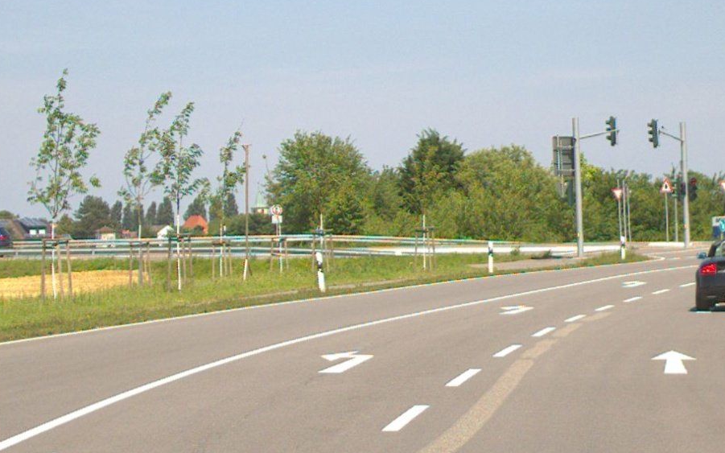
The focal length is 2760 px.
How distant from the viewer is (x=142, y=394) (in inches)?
947

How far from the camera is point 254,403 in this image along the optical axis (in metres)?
23.1

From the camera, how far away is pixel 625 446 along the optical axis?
1870cm

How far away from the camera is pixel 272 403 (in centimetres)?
2315

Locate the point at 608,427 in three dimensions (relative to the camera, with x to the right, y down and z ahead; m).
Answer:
(1.79, 1.46, 20.08)

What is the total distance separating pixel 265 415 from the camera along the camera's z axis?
21.6 metres

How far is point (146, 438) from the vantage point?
19208 millimetres

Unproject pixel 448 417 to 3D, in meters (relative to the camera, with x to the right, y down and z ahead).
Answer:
(0.67, 1.47, 21.44)

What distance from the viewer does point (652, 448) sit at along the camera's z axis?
1849cm

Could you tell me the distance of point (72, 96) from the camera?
70494 millimetres

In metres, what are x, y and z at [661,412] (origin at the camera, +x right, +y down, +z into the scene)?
(2.37, 1.46, 21.85)

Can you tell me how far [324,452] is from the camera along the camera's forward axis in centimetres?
1826
